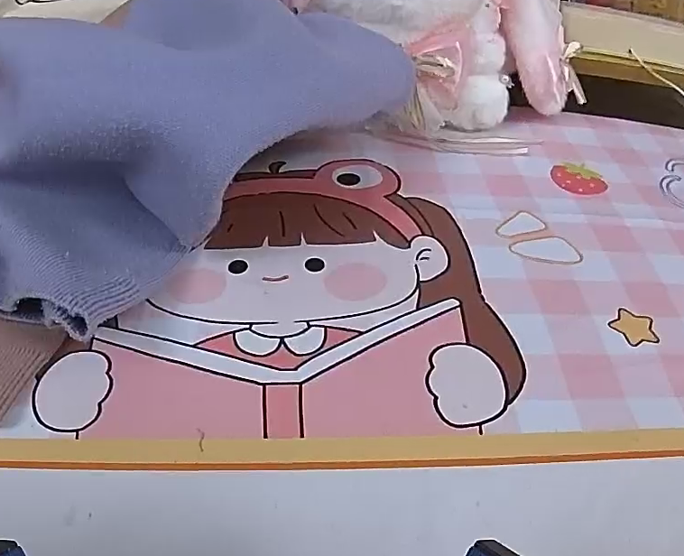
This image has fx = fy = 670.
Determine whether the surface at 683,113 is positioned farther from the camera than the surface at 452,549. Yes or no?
yes

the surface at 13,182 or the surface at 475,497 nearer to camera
surface at 475,497

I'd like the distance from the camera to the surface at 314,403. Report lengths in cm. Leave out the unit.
25.3

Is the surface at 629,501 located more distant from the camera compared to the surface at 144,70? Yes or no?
no

